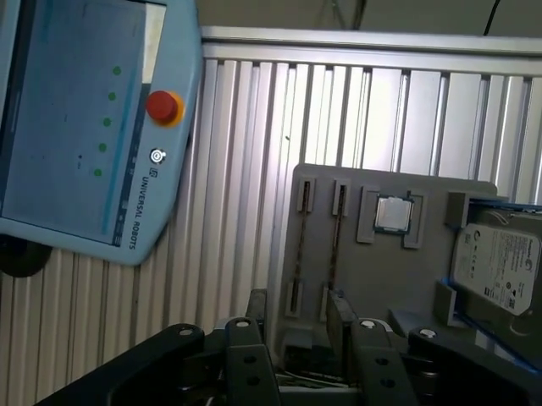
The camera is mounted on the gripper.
Prompt: Does the surface at (30, 392) appear deeper in the image than the light-blue control pendant seen at (77, 127)? Return a boolean.
Response: True

Prompt: Looking at this photo, is the surface at (439, 339) or the surface at (483, 185) farther from where the picture was taken?
Response: The surface at (483, 185)

Prompt: What's the distance from my viewpoint to the ram seen at (336, 247)?
Response: 13.8 inches

Prompt: Say the depth of the surface at (43, 176).
Response: 14.4 inches

Prompt: What distance is the surface at (60, 67) from the camera at?
Response: 14.0 inches

Prompt: The surface at (428, 24) — depth?
Response: 13.4 inches

